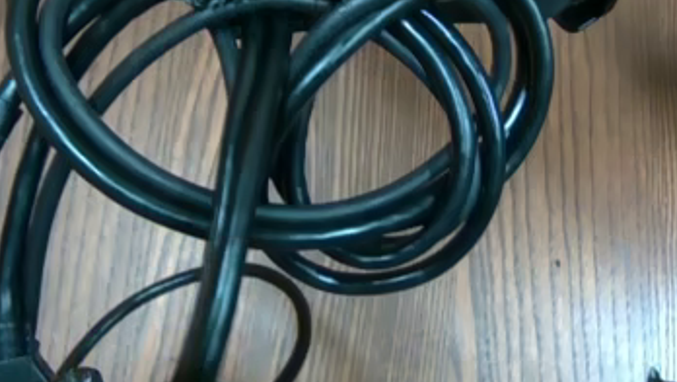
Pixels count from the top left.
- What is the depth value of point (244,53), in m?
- I'd say 0.120 meters.
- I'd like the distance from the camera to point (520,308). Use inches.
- Close to 13.5 inches.
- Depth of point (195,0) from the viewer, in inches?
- Approximately 4.6 inches.
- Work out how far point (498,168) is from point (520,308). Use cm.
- 23.9 centimeters
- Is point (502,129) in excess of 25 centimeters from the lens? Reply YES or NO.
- NO
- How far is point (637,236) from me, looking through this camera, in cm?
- 35.4 centimeters or so.
